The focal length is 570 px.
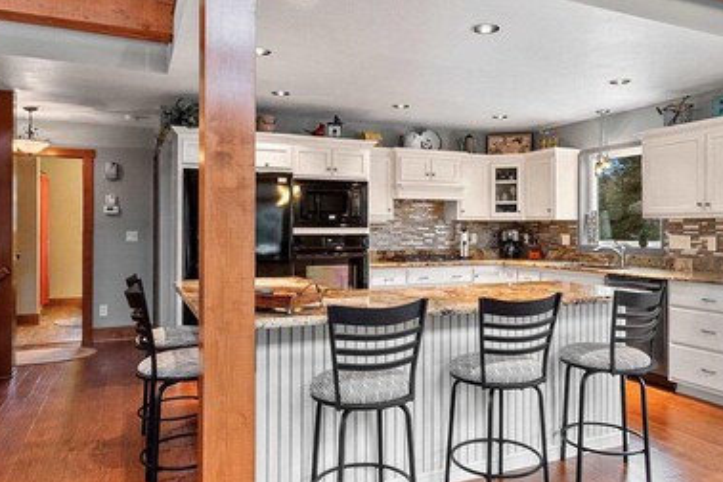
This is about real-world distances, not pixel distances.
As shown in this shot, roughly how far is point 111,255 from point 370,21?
4470 millimetres

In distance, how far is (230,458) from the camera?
2140 millimetres

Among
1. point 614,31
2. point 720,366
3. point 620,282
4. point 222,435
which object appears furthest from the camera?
point 620,282

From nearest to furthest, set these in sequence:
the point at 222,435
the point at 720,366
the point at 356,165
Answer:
1. the point at 222,435
2. the point at 720,366
3. the point at 356,165

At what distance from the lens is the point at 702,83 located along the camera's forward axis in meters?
4.21

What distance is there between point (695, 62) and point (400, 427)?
3091 millimetres

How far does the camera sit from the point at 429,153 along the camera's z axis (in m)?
6.07

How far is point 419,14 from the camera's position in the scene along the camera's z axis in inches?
117

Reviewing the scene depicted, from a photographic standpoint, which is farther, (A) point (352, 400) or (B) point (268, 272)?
(B) point (268, 272)

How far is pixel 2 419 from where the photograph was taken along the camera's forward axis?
3860 millimetres

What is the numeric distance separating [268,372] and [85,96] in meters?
3.44

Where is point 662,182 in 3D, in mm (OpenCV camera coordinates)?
(2532, -491, 4571)

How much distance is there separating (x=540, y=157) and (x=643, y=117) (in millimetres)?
1164

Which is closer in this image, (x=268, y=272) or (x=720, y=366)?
(x=720, y=366)

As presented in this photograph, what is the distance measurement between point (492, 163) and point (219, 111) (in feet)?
15.8

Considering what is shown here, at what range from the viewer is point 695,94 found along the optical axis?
4.61 meters

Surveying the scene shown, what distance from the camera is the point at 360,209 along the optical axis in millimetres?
5532

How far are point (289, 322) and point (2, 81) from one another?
349 cm

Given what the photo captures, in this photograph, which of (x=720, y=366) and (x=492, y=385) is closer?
(x=492, y=385)

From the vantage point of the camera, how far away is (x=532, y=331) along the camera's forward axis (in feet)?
9.06

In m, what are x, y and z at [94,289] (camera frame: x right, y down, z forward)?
(-2.81, 0.51, 6.31)

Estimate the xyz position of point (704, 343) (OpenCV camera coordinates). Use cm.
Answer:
(248, 74, 395)

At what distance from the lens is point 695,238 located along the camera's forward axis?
188 inches
